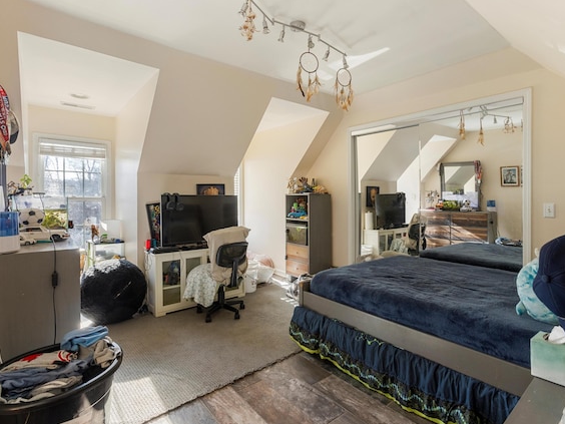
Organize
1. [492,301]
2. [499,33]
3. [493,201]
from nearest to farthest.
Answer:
[492,301] < [499,33] < [493,201]

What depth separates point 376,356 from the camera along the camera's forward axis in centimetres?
204

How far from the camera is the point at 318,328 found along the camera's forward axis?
2.46m

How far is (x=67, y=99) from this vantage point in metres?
3.67

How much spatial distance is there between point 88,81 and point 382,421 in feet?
12.6

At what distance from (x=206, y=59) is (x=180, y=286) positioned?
8.03 feet

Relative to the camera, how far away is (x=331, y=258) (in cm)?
464

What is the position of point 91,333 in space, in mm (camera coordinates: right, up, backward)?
(-979, -621, -1598)

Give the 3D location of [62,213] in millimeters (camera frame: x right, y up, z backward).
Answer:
(-2642, -12, -3742)

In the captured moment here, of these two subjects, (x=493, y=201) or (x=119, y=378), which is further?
(x=493, y=201)

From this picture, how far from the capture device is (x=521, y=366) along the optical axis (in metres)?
1.50

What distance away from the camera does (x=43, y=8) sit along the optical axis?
226 cm

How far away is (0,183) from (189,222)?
6.09ft

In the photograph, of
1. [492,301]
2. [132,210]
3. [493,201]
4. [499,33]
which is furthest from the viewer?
[132,210]

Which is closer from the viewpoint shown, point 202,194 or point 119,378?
point 119,378

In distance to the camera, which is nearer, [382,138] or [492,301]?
[492,301]

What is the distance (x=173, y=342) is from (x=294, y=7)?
9.45 ft

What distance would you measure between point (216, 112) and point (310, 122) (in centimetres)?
147

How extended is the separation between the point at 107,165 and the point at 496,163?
476 cm

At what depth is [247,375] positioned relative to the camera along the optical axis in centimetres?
228

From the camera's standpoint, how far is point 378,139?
4.11 meters

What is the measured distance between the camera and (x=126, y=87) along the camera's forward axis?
335 cm

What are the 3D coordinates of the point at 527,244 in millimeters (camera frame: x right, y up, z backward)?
(2237, -293, -2876)
